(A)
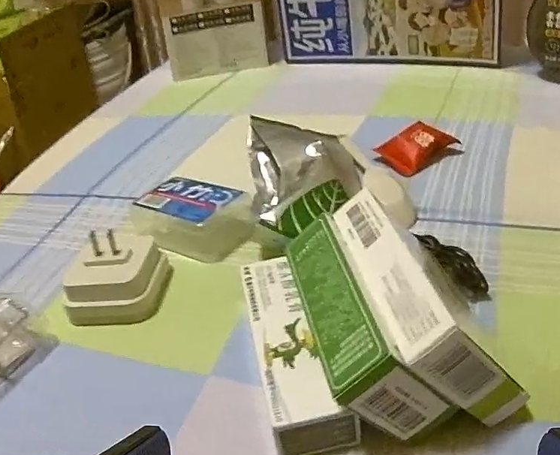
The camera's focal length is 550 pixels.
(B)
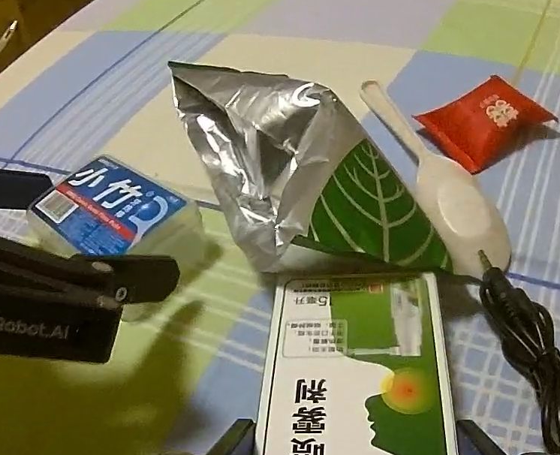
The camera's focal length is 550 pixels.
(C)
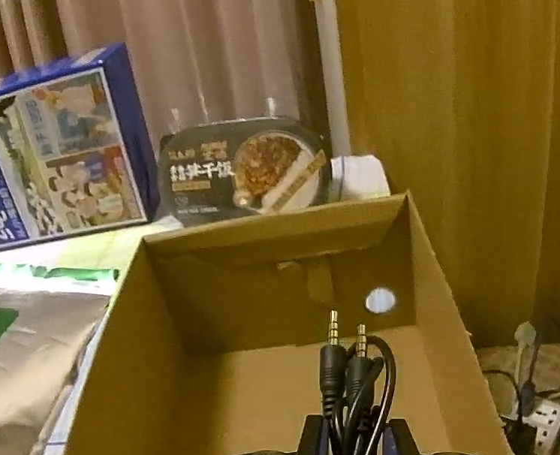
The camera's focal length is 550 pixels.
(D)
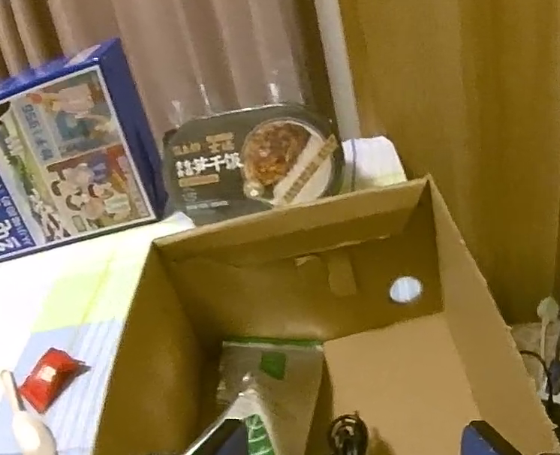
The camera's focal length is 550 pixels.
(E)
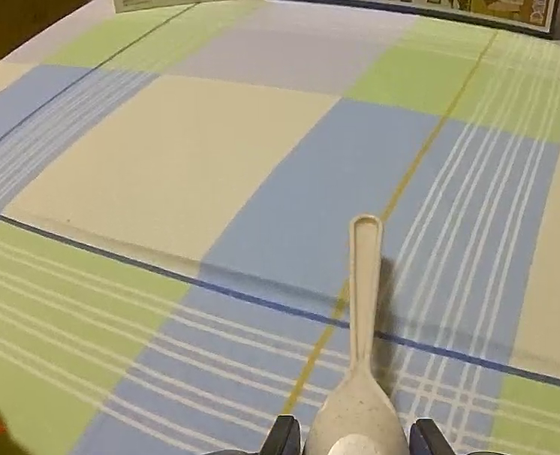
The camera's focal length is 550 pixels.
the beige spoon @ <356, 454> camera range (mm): 126
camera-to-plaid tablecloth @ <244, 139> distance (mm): 336
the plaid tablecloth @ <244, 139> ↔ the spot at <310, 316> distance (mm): 142
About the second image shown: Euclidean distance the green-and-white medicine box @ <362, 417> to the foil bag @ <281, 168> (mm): 118
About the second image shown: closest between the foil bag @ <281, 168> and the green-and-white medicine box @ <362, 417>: green-and-white medicine box
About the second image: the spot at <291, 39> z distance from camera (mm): 387
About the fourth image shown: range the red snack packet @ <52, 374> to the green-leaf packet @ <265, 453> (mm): 265
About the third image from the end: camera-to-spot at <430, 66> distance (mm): 714
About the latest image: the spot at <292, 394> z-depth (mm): 205
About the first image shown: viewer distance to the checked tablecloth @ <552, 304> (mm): 295
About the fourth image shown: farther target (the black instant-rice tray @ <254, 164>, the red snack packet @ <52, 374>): black instant-rice tray
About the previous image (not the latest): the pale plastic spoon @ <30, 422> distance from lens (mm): 444
